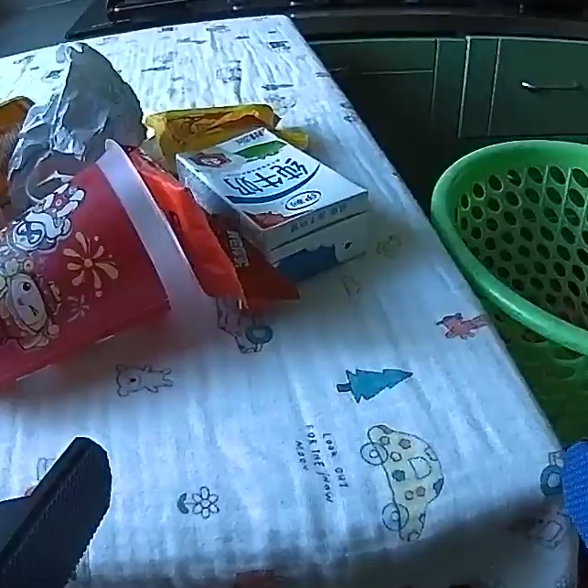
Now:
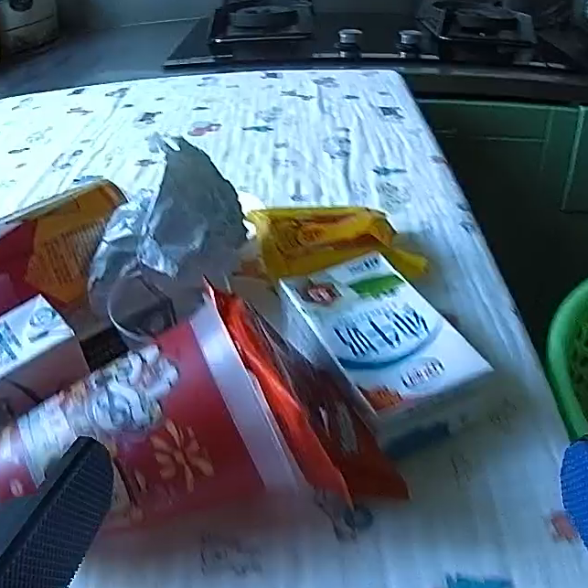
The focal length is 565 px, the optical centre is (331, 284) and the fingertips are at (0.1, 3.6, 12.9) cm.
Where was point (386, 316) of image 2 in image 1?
[270, 168]
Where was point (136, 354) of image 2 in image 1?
[50, 194]
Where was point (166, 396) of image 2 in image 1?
[75, 212]
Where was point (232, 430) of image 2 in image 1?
[134, 234]
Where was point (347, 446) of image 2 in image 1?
[239, 261]
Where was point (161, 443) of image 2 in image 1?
[71, 252]
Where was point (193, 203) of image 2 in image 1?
[96, 93]
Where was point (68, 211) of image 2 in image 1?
out of view
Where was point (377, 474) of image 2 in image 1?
[269, 278]
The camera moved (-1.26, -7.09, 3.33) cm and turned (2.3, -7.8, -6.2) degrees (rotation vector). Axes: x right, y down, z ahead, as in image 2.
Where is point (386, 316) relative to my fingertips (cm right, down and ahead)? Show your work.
Same point in image 1: (270, 168)
Lens distortion: small
With the camera's turn undone = (270, 168) rotated by (-2.3, 7.8, 6.2) degrees = (359, 190)
Parallax in y = 190 - 316 = -126 px
Pixels from centre = 190 - 284 = -94 px
Depth = (focal length * move down - pixels from centre * move ahead) / parallax = (565 * (-7.09) - (-94) * 3.33) / (-126) = (-4005.85 - (-313.02)) / (-126) = -3692.83 / (-126) = 29.3 cm
Right of the camera = (x - centre x) * depth / focal length = (386 - 331) * 29.3 / 565 = 2.9 cm
Down from the camera = (y - centre y) * depth / focal length = (316 - 284) * 29.3 / 565 = 1.7 cm
From the fingertips = (right, down, depth) - fingertips = (2.9, 1.7, 29.3) - (0.1, 3.6, 12.9) = (2.8, -1.9, 16.4) cm
Between the fingers? no
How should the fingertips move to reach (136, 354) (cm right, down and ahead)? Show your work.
Same point in image 1: (50, 194)
Lens distortion: too large to triangulate
Depth by eye ≈ 21.3 cm
Right of the camera ≈ -7.7 cm
Down from the camera ≈ 2.8 cm
From the fingertips = (right, down, depth) - fingertips = (-7.7, 2.8, 21.3) - (0.1, 3.6, 12.9) = (-7.8, -0.8, 8.4) cm
Between the fingers? no
